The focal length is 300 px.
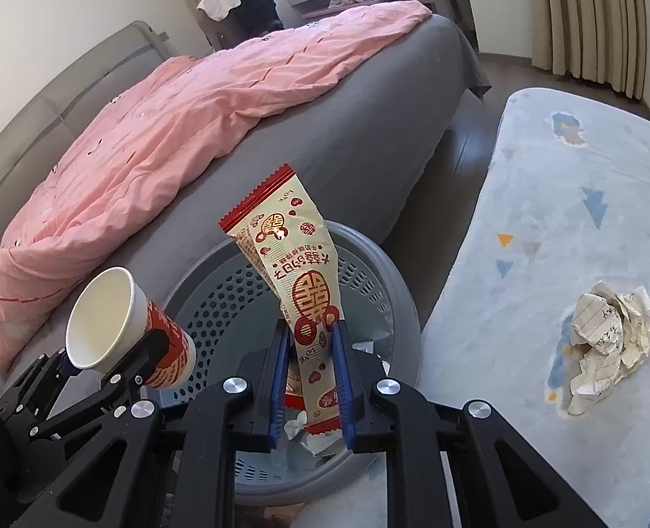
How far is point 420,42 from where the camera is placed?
56.6 cm

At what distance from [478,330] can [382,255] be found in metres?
0.10

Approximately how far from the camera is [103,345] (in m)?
0.17

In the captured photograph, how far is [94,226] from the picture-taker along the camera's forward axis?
1.043 feet

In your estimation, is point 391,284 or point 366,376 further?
point 391,284

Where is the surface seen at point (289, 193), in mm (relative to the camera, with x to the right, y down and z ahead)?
(-17, -34, 143)

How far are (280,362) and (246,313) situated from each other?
0.30m

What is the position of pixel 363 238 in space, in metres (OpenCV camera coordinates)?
(0.032, -0.021, 0.254)

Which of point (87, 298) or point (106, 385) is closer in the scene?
point (106, 385)

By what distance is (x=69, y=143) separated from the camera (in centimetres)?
132.7

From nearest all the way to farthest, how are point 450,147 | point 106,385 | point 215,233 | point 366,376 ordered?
point 366,376, point 106,385, point 215,233, point 450,147

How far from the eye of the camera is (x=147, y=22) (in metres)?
1.51

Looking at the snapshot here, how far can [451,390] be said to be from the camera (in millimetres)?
179

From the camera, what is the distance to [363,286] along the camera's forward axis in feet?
1.00

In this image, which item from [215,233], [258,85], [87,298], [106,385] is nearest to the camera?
[106,385]

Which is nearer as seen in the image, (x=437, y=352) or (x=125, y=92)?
(x=437, y=352)

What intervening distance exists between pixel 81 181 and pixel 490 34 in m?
2.09

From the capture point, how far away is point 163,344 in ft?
0.52

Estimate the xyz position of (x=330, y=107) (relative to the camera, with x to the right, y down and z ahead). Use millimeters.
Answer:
(11, -252, 440)

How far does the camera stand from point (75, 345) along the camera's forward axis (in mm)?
144

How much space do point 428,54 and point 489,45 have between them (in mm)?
1251

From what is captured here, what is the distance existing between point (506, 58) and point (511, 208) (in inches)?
69.12

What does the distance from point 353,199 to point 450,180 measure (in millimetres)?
608
